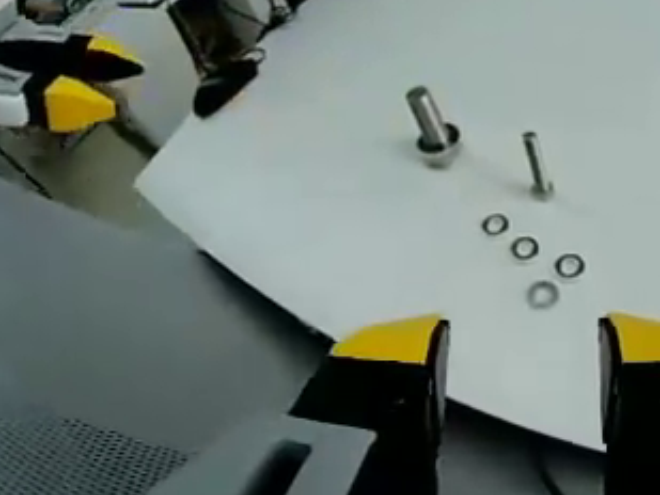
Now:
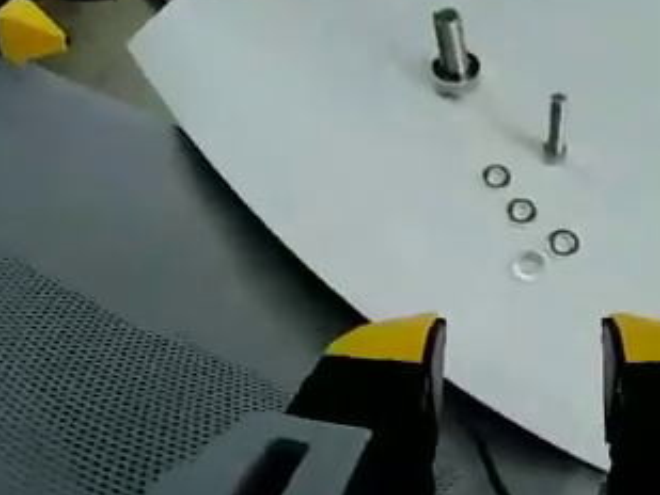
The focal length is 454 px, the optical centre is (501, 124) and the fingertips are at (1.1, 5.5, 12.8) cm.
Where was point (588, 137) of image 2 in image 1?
[571, 172]
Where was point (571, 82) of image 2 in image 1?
[543, 122]
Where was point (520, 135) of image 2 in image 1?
[509, 183]
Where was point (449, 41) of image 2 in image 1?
[426, 116]
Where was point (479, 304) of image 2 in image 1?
[499, 338]
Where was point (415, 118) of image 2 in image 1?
[408, 192]
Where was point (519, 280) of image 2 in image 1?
[534, 309]
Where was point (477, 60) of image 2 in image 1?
[455, 128]
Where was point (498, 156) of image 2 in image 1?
[494, 207]
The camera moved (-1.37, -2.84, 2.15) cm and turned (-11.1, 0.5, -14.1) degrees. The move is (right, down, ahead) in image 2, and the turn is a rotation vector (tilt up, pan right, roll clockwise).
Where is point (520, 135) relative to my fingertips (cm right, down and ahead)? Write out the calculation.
In image 1: (509, 183)
Lens distortion: small
Without the rotation = (509, 183) rotated by (11.1, -0.5, 14.1) degrees = (501, 95)
Parallax in y = 95 - 135 = -40 px
Pixels from centre = 95 - 124 = -29 px
Depth = (focal length * move down - pixels from centre * move ahead) / parallax = (454 * (-2.84) - (-29) * 2.15) / (-40) = (-1289.36 - (-62.35)) / (-40) = -1227.01 / (-40) = 30.7 cm
Right of the camera = (x - centre x) * depth / focal length = (520 - 501) * 30.7 / 454 = 1.3 cm
Down from the camera = (y - centre y) * depth / focal length = (135 - 124) * 30.7 / 454 = 0.7 cm
Offset = (right, down, depth) - fingertips = (1.3, 0.7, 30.7) - (1.1, 5.5, 12.8) = (0.2, -4.8, 17.9) cm
Would closing now pinch that exact spot? no
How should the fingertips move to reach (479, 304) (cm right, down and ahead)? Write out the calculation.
In image 1: (499, 338)
Lens distortion: too large to triangulate
Depth ≈ 24.7 cm
Right of the camera ≈ -1.3 cm
Down from the camera ≈ 10.4 cm
Offset = (right, down, depth) - fingertips = (-1.3, 10.4, 24.7) - (1.1, 5.5, 12.8) = (-2.4, 4.9, 11.9) cm
Would closing now pinch that exact spot? no
